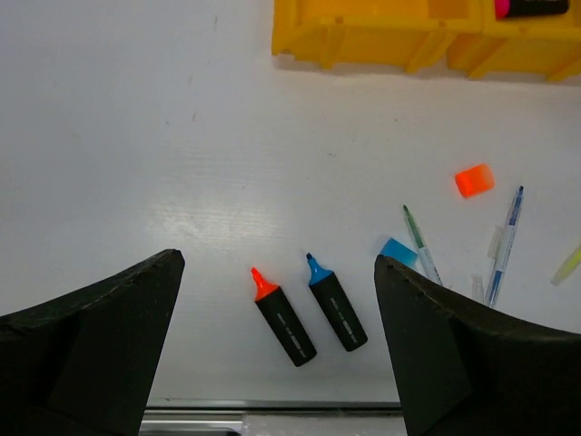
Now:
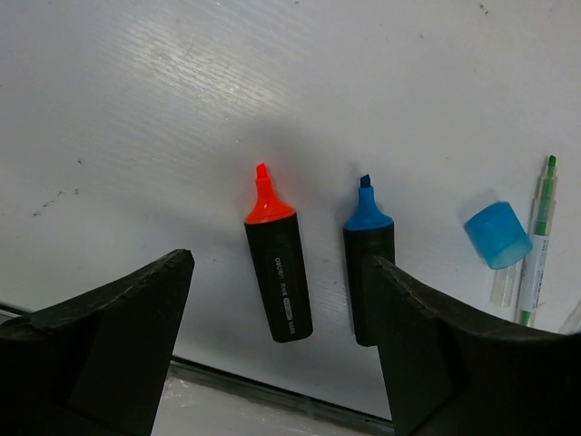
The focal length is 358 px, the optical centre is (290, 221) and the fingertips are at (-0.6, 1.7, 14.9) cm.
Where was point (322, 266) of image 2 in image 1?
[306, 311]
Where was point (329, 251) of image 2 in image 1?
[307, 301]
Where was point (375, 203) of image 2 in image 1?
[319, 265]
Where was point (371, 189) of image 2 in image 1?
[313, 259]
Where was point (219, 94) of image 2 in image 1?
[220, 242]
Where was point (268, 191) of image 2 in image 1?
[260, 279]
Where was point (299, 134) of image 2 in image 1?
[266, 246]
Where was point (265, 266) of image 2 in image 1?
[273, 320]
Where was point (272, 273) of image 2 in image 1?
[279, 323]
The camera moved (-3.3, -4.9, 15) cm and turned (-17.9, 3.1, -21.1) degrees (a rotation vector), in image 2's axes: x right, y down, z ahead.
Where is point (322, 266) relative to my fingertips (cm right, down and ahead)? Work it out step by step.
Match in image 1: (306, 311)
Lens distortion: small
With the camera's turn undone = (306, 311) rotated by (17.9, -3.1, 21.1) degrees = (274, 196)
Parallax in y = 196 - 266 = -70 px
Pixels from centre = 196 - 221 = -25 px
Depth = (focal length · move down - pixels from centre · move ahead) / parallax = (358 · (-4.9) - (-25) · 15) / (-70) = (-1754.2 - (-375)) / (-70) = -1379.2 / (-70) = 19.7 cm
Right of the camera = (x - centre x) · depth / focal length = (322 - 290) · 19.7 / 358 = 1.8 cm
Down from the camera = (y - centre y) · depth / focal length = (266 - 221) · 19.7 / 358 = 2.5 cm
From the fingertips = (right, down, depth) - fingertips = (1.8, 2.5, 19.7) - (-0.6, 1.7, 14.9) = (2.4, 0.8, 4.8) cm
Between the fingers? no
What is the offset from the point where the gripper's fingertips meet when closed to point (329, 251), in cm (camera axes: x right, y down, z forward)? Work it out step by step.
Match in image 1: (307, 301)
Lens distortion: small
With the camera's turn undone = (307, 301) rotated by (17.9, -3.1, 21.1) degrees = (279, 187)
Parallax in y = 187 - 251 = -64 px
Pixels from centre = 187 - 221 = -34 px
Depth = (focal length · move down - pixels from centre · move ahead) / parallax = (358 · (-4.9) - (-34) · 15) / (-64) = (-1754.2 - (-510)) / (-64) = -1244.2 / (-64) = 19.4 cm
Right of the camera = (x - centre x) · depth / focal length = (329 - 290) · 19.4 / 358 = 2.1 cm
Down from the camera = (y - centre y) · depth / focal length = (251 - 221) · 19.4 / 358 = 1.6 cm
From the fingertips = (right, down, depth) - fingertips = (2.1, 1.6, 19.4) - (-0.6, 1.7, 14.9) = (2.7, -0.1, 4.5) cm
Between the fingers? no
